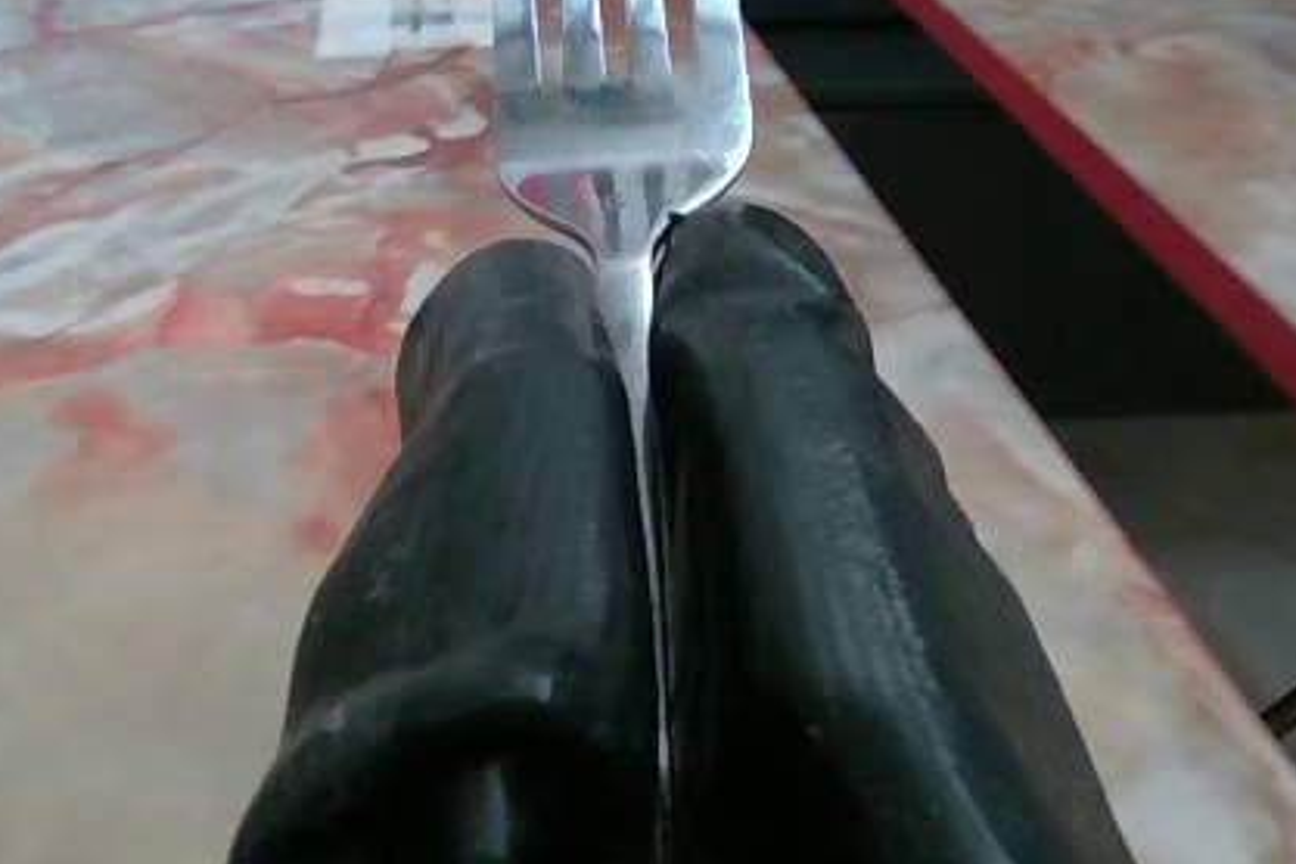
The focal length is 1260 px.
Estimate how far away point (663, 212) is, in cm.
10.8
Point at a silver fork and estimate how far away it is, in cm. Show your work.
Position in the image: (607, 156)
Edge pixels: (498, 151), (750, 144)
Apparent size = √((750 - 498)² + (151 - 144)²) = 252 px
Physical size ≈ 2.3 cm
Depth = focal length × physical size / apparent size = 1260 × 2.3 / 252 = 11.5 cm
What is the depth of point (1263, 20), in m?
0.666
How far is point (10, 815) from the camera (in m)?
0.232
